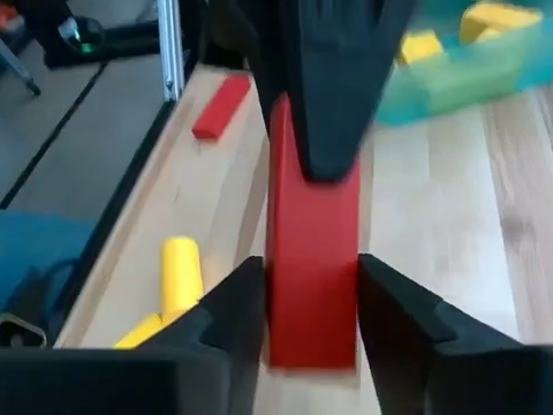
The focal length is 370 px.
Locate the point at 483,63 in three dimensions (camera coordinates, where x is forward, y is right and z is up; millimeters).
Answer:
(302, 165, 115)

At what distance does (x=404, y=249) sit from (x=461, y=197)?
6.1cm

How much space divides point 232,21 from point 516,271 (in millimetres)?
224

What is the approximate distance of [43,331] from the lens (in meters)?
0.27

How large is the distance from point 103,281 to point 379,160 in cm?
25.5

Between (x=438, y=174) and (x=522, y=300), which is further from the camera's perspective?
(x=438, y=174)

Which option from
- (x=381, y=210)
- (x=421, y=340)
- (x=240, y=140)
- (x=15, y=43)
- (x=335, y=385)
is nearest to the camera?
(x=421, y=340)

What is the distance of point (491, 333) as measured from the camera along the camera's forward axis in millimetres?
64

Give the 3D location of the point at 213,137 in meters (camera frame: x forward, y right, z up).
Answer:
(0.385, -0.065, 0.072)

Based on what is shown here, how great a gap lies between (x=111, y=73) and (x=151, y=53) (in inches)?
80.68

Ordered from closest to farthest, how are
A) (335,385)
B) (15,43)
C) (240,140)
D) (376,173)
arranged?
1. (335,385)
2. (376,173)
3. (240,140)
4. (15,43)

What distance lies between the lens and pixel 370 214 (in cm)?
29.0

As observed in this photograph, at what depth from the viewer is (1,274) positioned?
0.63m

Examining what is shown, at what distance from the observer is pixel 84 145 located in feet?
6.17

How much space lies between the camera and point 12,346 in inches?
9.88

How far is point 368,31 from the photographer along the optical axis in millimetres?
100

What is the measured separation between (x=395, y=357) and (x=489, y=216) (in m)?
0.23

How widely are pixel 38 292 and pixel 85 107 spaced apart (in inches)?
84.55

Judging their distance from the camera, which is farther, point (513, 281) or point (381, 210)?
point (381, 210)

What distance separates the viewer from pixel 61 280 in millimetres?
311

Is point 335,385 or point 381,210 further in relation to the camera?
point 381,210

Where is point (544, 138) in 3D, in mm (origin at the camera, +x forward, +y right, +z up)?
(295, 208, 53)

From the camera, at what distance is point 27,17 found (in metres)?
0.52
